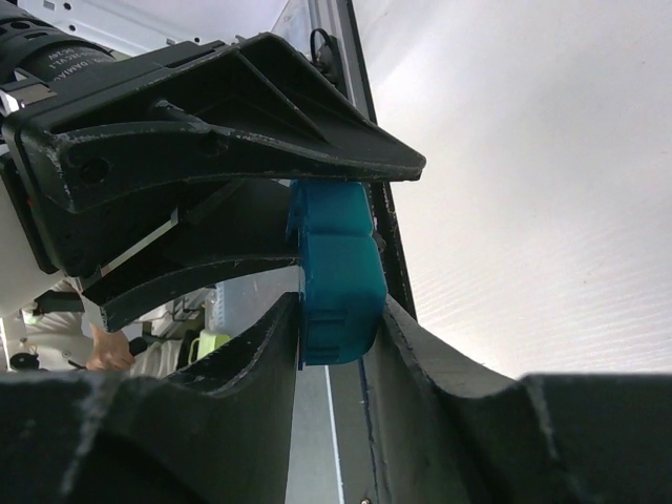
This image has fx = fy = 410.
Can you tell how far the surface at (x=365, y=476) is from the camera?
Answer: 15.8 inches
Guess how far the surface at (x=133, y=333) is from the lens.
Answer: 46.6 inches
The surface at (x=482, y=288) and the surface at (x=196, y=253): which is further from the camera?
Answer: the surface at (x=482, y=288)
